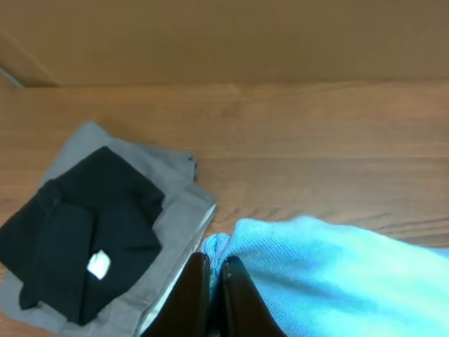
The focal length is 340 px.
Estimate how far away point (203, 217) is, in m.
0.458
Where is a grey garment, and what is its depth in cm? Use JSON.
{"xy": [127, 315], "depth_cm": 39.6}
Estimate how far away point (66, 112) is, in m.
0.676
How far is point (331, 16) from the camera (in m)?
0.489
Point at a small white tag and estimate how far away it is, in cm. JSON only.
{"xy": [99, 261], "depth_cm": 43.2}
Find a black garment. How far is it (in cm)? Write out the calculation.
Location: (90, 212)
Edge pixels: (37, 193), (127, 288)
Size in the image = √((127 - 37)² + (288 - 193)²) = 131 px
True size ≈ 17.3 cm
Distance from the camera = focal length · true size / size in the image = 340 · 17.3 / 131 = 44.9 cm
